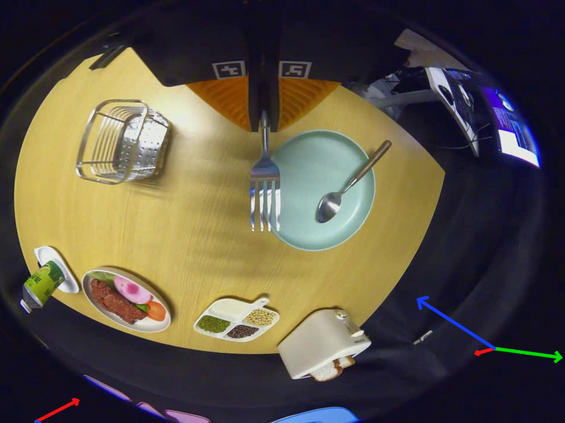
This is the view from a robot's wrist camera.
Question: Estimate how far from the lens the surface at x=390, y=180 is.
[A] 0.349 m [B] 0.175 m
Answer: A

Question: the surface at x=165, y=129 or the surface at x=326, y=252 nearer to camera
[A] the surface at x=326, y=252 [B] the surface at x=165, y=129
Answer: B

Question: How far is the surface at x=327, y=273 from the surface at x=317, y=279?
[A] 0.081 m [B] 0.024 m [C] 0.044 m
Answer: B

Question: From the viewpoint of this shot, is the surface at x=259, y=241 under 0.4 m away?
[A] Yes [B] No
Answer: A

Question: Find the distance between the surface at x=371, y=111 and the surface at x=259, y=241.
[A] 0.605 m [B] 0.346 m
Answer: B

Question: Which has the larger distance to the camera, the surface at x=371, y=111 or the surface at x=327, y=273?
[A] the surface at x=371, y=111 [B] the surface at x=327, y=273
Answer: B

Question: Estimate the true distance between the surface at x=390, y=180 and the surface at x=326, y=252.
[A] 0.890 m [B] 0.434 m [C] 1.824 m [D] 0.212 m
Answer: D

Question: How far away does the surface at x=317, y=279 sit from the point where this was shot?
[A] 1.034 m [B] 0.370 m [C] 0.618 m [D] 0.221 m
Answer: B

